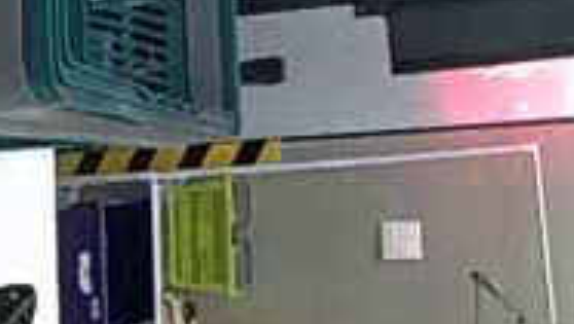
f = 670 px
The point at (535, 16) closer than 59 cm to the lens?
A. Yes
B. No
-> B
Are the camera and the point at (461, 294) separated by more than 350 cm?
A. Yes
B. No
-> B
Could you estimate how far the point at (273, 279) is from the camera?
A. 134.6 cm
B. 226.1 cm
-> B
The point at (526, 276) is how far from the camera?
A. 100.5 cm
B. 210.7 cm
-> B
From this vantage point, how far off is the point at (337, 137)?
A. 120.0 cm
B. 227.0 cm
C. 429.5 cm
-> B
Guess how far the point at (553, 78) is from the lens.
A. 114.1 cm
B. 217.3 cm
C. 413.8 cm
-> B
